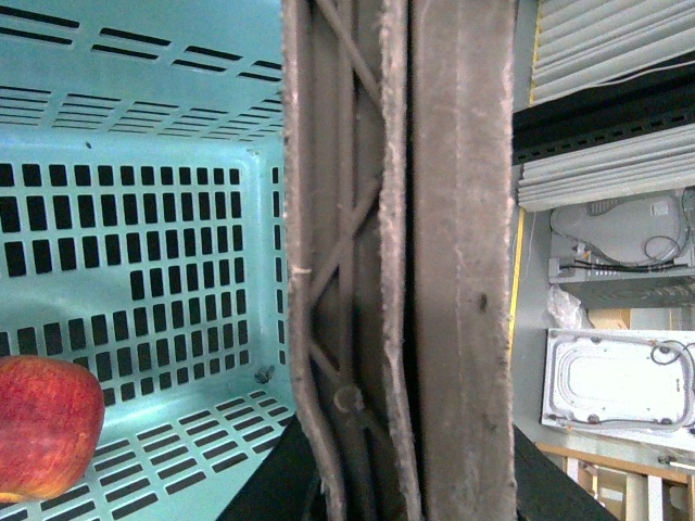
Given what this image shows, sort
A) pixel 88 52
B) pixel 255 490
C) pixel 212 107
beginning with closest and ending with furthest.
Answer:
pixel 255 490 < pixel 88 52 < pixel 212 107

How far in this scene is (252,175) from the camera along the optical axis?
0.34m

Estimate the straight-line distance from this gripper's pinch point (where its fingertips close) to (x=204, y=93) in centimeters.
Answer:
16.7

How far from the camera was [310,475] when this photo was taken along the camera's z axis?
0.07m

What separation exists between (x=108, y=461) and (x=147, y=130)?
0.21 m

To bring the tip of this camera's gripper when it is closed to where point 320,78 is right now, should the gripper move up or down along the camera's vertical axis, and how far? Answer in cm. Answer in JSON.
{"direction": "up", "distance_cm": 5.3}

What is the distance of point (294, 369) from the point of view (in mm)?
72

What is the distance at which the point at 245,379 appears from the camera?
362 millimetres

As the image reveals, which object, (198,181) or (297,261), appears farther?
(198,181)

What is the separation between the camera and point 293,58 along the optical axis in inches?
2.78

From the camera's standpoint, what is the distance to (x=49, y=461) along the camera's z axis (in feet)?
0.67

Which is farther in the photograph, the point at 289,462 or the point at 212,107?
the point at 212,107

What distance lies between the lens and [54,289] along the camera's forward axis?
10.43 inches

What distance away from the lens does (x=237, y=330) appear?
0.35 m

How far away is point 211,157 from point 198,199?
32mm

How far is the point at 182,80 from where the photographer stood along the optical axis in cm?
19.1

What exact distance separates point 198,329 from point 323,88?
11.46 inches

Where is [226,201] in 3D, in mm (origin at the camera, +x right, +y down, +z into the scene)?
(-93, -49, 333)

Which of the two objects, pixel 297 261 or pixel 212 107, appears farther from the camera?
pixel 212 107

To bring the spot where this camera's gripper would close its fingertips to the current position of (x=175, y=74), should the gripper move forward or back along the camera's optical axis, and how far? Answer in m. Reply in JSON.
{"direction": "forward", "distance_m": 0.080}

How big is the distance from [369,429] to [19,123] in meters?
0.25

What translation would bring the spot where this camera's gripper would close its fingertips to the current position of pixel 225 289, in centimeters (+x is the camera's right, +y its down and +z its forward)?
(-10.5, -0.2, 24.1)

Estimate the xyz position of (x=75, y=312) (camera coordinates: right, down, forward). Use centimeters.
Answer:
(-17.4, 3.0, 27.5)

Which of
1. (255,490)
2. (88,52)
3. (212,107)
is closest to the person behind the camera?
(255,490)

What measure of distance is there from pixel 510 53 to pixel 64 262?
0.29m

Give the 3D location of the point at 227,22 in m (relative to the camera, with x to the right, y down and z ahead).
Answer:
(-0.041, -0.084, 0.148)

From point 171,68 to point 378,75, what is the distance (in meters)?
0.14
